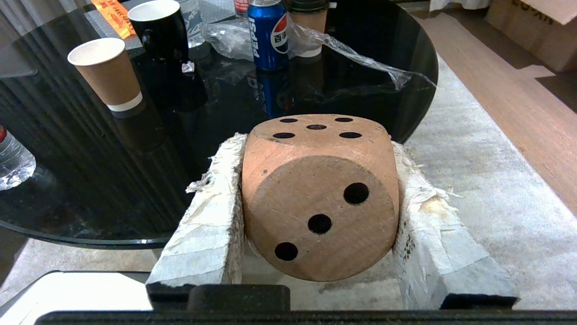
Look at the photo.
the surface at 524,128 camera range = 1024 mm
lens-to-surface at 76,124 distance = 471 mm
farther of the surface at 407,104 and the surface at 311,44 = the surface at 311,44
measured distance the surface at 311,44 to the surface at 172,43 = 255 mm
distance from the surface at 76,124 to the surface at 407,104 = 540 mm
the surface at 409,68–the surface at 100,74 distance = 512 mm
the surface at 409,68 z distance from camera = 526 mm
the surface at 100,74 camera distance = 430 mm
